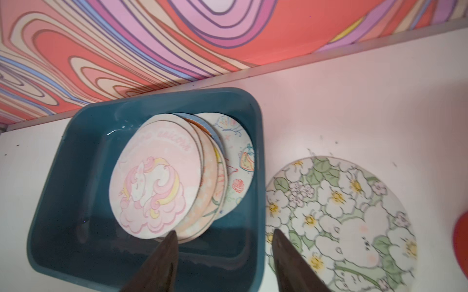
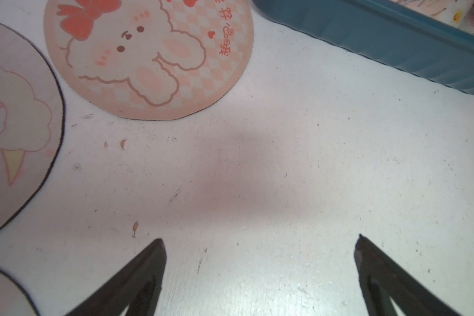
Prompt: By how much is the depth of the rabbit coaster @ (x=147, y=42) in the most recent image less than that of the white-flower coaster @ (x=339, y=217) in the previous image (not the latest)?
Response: 0.044 m.

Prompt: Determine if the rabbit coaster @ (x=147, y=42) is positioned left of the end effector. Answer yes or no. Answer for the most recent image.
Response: Yes.

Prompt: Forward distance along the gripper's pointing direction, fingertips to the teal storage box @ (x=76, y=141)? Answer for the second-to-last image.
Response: ~0.212 m.

